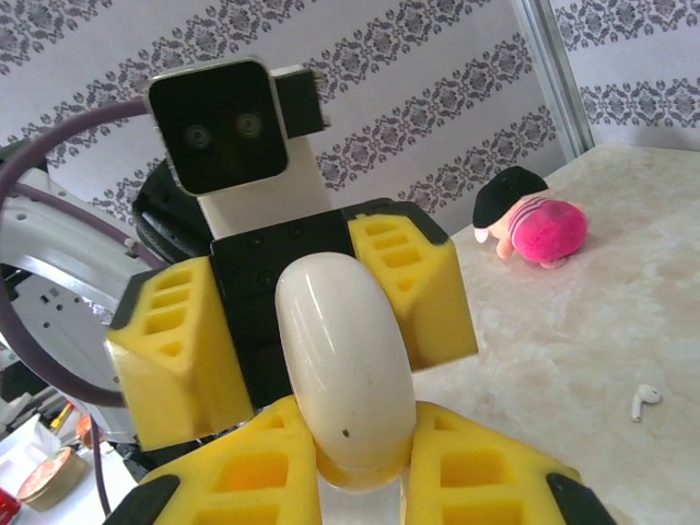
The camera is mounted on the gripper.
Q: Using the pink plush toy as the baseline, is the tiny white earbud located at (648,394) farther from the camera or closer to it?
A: closer
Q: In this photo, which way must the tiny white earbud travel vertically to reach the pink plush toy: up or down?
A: up
